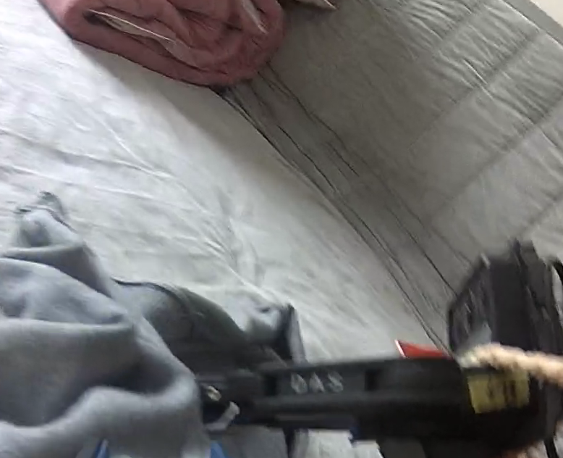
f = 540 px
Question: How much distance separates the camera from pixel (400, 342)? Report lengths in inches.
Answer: About 30.6 inches

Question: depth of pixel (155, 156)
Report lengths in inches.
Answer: About 25.6 inches

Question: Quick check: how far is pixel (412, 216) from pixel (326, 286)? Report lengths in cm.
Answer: About 35.3 centimetres

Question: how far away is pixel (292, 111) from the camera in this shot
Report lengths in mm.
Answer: About 1171 millimetres

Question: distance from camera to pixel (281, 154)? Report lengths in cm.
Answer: About 109.2 centimetres

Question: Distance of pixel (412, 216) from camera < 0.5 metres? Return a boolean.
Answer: False

